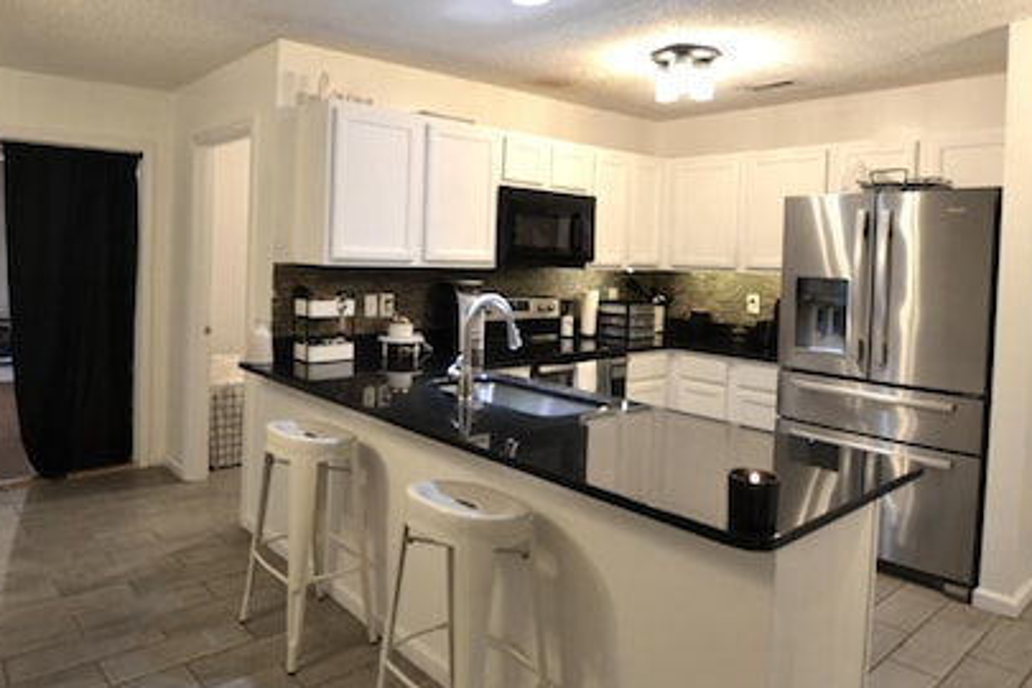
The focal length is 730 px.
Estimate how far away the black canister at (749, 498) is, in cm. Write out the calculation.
Endpoints: (752, 467), (752, 537)
Physical size: about 15.3 cm
Apparent size = 537 - 467 = 70 px
Distance from the camera = focal length * physical size / apparent size = 730 * 15.3 / 70 = 159.6 cm
